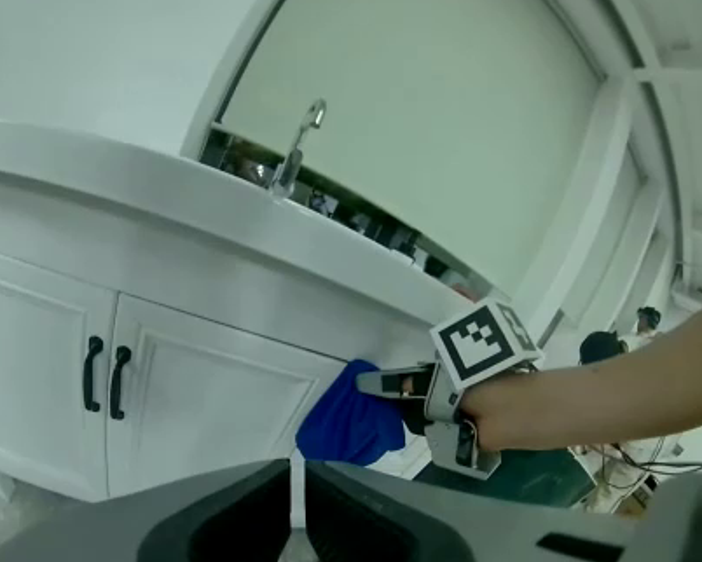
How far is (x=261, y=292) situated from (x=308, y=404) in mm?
174

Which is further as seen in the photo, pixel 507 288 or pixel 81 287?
pixel 507 288

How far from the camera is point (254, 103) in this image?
73.5 cm

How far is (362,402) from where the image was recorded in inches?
11.86

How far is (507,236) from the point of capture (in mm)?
1135

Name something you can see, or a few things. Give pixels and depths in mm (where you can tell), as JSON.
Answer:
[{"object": "white sink cabinet", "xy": [48, 362]}, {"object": "blue cloth", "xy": [348, 416], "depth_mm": 299}, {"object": "faucet", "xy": [297, 154]}]

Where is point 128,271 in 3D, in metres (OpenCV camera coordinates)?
(-0.202, -0.018, 0.193)

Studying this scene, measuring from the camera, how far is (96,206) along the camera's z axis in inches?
6.49

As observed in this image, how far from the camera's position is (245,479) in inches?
2.67

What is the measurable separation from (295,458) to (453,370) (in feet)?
0.966

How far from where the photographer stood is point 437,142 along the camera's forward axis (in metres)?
0.927

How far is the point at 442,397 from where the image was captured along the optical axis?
0.230 meters

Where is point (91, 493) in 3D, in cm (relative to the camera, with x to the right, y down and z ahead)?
(-45.9, 36.8, 22.9)

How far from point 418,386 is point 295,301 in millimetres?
155

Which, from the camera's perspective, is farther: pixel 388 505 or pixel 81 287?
pixel 81 287

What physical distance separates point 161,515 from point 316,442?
29.5 centimetres

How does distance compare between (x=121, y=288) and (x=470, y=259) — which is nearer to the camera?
(x=121, y=288)

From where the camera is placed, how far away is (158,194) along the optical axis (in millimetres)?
158
